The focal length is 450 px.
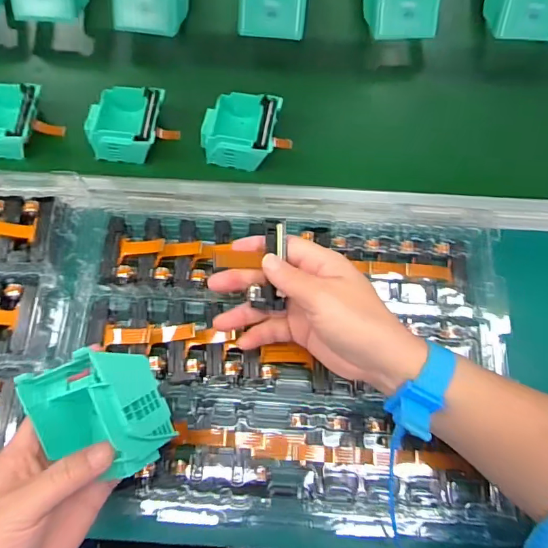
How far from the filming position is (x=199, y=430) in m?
0.38

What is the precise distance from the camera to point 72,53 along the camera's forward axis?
58.0cm

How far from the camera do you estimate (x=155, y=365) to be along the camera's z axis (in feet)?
1.23

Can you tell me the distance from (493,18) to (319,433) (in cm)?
54.7

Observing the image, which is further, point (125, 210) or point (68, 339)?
point (125, 210)

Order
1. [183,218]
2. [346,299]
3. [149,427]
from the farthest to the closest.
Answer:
[183,218] → [346,299] → [149,427]

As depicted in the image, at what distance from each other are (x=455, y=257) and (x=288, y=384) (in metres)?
0.20

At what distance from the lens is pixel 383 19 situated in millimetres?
553

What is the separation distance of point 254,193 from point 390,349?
0.25m

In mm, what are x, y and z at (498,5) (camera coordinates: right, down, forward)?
(275, -328, 563)

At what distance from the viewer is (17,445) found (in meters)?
0.27

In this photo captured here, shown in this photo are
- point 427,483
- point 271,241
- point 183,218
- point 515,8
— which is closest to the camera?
point 271,241

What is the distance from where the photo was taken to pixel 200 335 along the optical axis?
1.264 feet

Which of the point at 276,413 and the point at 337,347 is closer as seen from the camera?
the point at 337,347

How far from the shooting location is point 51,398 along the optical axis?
0.29 m

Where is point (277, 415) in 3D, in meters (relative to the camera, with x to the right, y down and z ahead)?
(0.003, 0.120, 0.382)

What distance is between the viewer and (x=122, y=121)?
0.49 meters

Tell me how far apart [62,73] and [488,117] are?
61.7 centimetres

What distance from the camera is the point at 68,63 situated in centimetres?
56.9

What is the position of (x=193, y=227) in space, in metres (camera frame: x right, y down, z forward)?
(-0.075, -0.043, 0.422)

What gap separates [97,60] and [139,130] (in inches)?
6.48

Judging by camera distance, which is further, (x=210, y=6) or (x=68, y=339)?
(x=210, y=6)

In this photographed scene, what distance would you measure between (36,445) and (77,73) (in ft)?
1.52
